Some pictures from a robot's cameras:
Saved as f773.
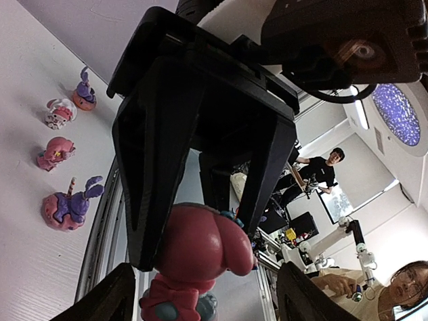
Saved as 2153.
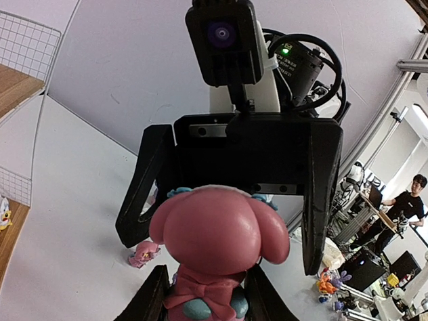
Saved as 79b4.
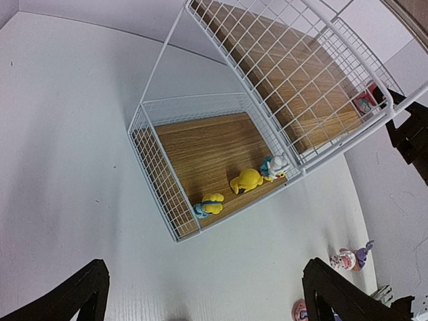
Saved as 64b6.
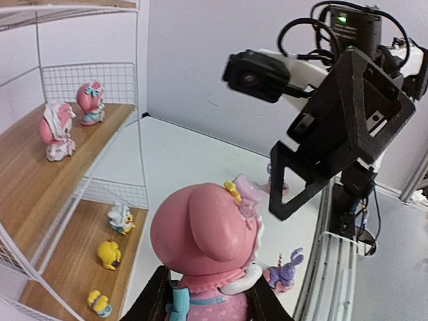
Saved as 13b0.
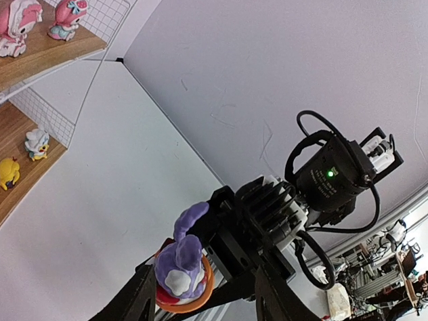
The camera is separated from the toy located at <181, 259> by 11.8 cm.
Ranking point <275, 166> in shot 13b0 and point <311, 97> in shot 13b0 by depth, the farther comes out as point <275, 166> in shot 13b0.
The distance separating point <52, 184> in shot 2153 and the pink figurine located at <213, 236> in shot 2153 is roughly 48.9 cm.
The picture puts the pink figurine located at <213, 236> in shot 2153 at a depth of 7.6 cm.
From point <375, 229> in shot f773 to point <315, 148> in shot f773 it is 225.1 cm.
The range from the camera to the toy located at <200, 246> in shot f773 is 8.6 cm.
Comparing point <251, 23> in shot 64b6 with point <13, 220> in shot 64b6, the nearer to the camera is point <13, 220> in shot 64b6.
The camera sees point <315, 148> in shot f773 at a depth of 491.1 cm.
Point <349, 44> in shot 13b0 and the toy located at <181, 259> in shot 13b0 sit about 67.1 cm from each other.
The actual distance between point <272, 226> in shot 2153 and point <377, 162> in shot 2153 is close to 480.1 cm.
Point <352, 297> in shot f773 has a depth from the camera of 70.1 cm.
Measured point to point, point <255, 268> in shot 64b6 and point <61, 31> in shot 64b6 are 70.9 cm apart.
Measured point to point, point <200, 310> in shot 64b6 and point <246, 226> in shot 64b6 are 3.3 cm apart.
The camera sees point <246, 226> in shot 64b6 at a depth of 7.1 cm.
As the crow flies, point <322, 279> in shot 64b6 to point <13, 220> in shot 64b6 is 48.7 cm.
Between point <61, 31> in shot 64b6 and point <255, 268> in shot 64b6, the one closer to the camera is point <255, 268> in shot 64b6.
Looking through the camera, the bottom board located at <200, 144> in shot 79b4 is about 42.6 cm away.
